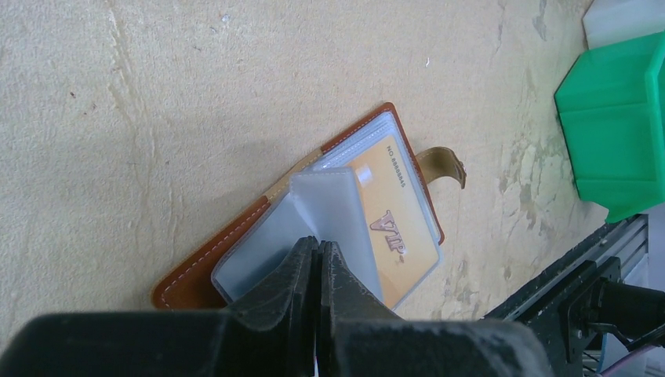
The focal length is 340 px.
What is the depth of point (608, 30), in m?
0.382
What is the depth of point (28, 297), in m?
0.109
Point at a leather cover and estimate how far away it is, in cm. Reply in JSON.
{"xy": [186, 290], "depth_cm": 13.6}
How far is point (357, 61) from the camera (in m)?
0.190
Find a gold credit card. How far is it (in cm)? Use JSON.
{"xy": [400, 236], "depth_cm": 18.9}
